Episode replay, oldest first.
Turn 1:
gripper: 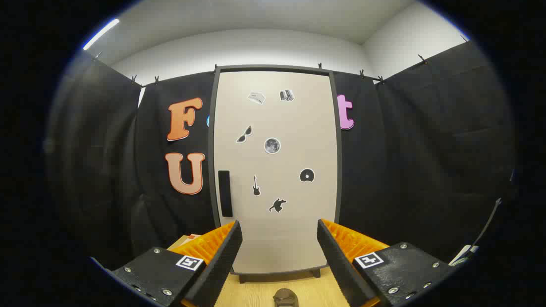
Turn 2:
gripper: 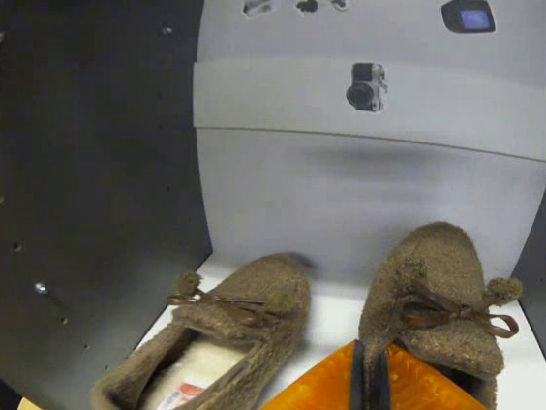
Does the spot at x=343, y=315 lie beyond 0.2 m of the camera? yep
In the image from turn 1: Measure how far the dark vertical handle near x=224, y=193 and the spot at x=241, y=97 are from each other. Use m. approximately 0.307 m
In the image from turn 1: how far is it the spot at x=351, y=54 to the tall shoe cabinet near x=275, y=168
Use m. approximately 1.602 m
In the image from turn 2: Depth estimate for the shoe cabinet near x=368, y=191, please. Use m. approximately 0.279 m
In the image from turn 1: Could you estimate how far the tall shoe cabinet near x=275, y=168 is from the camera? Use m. approximately 0.435 m
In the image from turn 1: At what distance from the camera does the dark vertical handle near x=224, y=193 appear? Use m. approximately 0.400 m
